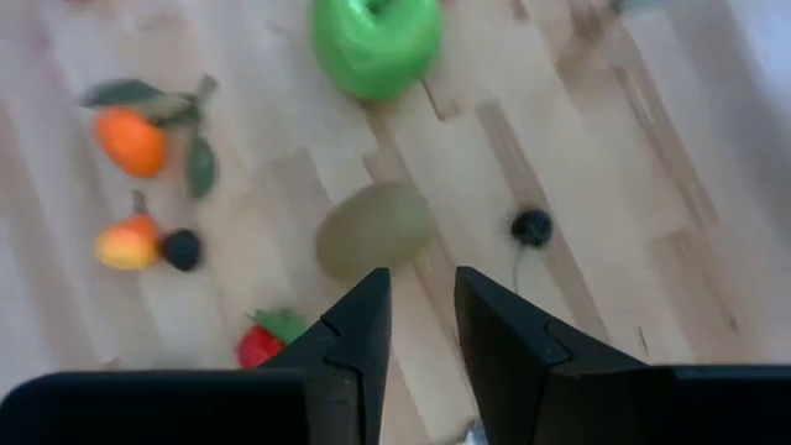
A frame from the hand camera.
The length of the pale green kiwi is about 7 cm.
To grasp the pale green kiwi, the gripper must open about 5 cm.
